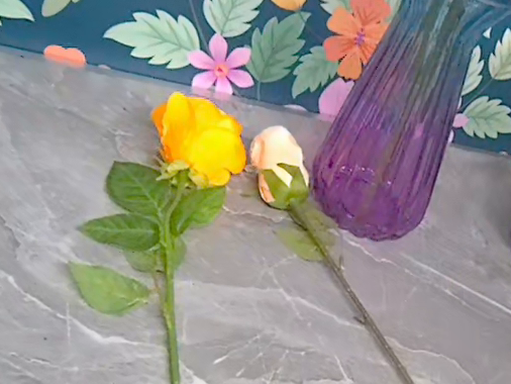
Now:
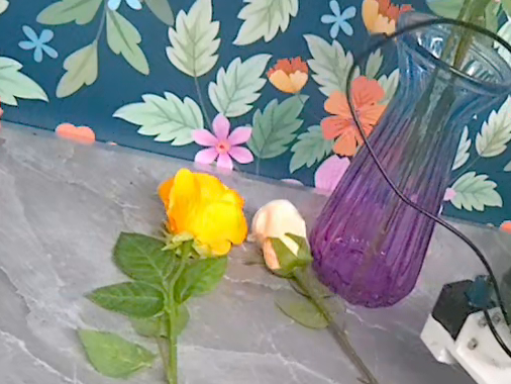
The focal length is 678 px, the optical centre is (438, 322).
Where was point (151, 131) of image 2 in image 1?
[145, 54]
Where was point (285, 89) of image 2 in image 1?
[285, 6]
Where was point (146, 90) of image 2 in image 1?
[137, 8]
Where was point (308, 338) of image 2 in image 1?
[311, 272]
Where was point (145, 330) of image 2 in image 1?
[141, 265]
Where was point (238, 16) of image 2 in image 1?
out of view
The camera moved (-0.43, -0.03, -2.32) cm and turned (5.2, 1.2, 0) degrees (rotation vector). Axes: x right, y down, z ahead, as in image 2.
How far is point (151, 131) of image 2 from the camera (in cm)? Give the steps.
In image 1: (145, 54)
Lens distortion: small, but non-square pixels can throw off triangulation
Estimated depth: about 65.8 cm
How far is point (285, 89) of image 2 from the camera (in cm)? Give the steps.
In image 1: (285, 6)
Lens distortion: small, but non-square pixels can throw off triangulation
Estimated depth: about 67.5 cm
